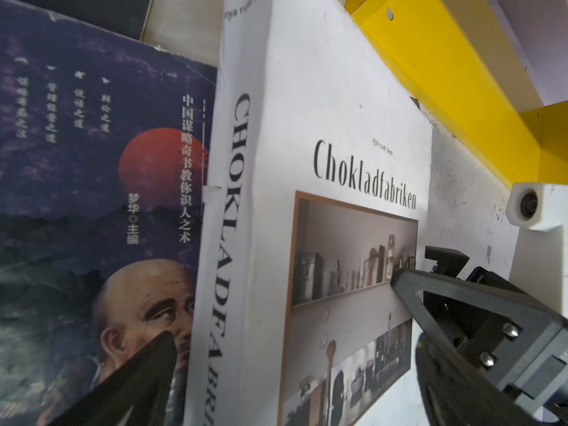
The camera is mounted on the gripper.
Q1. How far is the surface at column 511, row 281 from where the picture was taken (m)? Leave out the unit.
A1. 0.177

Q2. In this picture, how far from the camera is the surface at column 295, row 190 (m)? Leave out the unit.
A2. 0.100

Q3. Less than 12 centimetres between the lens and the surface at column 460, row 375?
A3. yes

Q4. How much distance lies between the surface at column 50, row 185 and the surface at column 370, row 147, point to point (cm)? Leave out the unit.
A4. 14.8

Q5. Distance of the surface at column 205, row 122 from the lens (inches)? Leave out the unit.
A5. 4.8

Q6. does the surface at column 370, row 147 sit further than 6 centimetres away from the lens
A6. yes

